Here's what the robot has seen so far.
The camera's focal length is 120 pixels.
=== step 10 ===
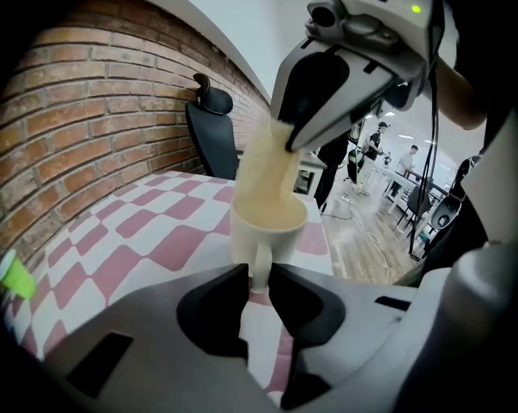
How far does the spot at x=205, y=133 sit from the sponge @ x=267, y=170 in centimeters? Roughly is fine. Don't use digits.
forty-nine centimetres
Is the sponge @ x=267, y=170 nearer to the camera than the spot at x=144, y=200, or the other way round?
the sponge @ x=267, y=170
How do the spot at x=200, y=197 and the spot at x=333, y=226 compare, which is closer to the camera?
the spot at x=200, y=197
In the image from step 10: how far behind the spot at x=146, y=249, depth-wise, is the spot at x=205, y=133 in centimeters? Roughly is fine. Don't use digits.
twenty-nine centimetres
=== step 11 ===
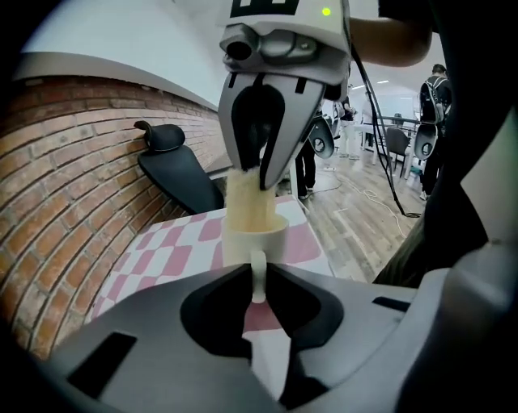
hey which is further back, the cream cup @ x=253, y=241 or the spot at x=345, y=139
the spot at x=345, y=139
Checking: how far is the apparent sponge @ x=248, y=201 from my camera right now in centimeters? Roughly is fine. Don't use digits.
thirteen centimetres
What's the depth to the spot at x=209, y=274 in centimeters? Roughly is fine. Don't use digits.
seven centimetres
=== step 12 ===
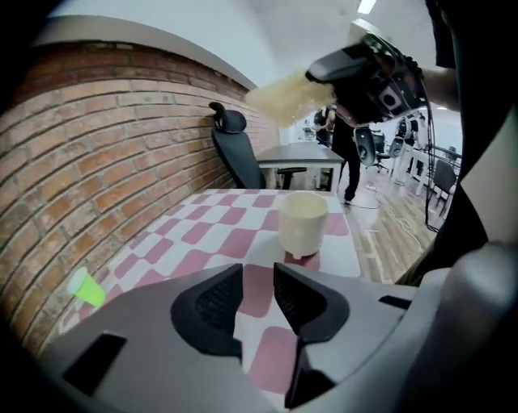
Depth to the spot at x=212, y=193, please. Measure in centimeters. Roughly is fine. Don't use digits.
fifty-three centimetres
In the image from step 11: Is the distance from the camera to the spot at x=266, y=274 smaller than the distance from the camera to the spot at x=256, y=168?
yes
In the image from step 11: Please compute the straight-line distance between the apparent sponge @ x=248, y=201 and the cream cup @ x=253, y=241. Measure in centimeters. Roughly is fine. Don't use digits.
four centimetres
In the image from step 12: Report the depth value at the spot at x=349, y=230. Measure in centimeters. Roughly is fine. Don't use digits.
twenty-four centimetres
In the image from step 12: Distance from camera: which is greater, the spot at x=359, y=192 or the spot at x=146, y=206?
the spot at x=359, y=192
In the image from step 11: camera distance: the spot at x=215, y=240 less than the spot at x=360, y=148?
yes
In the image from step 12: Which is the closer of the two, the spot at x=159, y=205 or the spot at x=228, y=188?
the spot at x=159, y=205
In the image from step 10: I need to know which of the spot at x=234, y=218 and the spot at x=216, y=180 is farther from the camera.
the spot at x=216, y=180
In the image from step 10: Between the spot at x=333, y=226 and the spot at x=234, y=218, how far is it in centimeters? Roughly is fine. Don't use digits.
one hundred seventy-five centimetres
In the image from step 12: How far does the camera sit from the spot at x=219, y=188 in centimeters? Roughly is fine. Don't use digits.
seventy-five centimetres
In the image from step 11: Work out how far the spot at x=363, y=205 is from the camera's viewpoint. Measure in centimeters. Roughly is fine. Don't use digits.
one hundred thirty centimetres
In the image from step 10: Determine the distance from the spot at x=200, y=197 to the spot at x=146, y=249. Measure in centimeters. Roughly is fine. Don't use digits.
eighteen centimetres
